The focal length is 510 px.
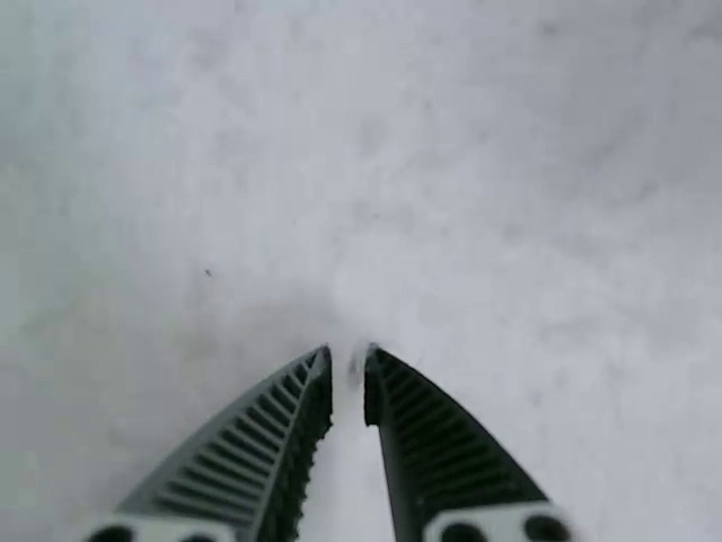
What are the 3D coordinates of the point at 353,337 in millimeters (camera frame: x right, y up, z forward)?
(-2, -18, 139)

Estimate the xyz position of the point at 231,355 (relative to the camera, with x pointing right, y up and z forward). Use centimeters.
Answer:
(-3.5, -2.2, 13.8)

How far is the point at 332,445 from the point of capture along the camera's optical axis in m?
0.134

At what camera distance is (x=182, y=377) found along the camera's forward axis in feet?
0.452

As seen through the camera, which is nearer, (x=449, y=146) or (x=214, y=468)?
(x=214, y=468)

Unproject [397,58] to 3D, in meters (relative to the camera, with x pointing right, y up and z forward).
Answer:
(0.011, 0.064, 0.153)

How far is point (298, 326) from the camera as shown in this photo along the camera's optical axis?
0.457ft

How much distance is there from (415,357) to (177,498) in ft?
0.237

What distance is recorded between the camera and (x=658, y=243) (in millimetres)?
141

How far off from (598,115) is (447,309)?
7.2 centimetres

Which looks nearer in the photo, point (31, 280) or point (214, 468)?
point (214, 468)

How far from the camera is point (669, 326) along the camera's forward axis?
13.7 cm

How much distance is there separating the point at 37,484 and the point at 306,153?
0.377 feet

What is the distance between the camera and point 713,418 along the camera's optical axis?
0.437ft

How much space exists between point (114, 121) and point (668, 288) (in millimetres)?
164

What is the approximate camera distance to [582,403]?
0.441ft

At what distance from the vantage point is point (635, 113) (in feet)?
0.485

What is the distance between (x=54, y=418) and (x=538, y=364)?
130 mm

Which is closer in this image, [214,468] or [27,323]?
[214,468]

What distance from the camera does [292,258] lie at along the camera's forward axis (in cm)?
14.2

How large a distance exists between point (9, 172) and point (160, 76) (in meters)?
0.051
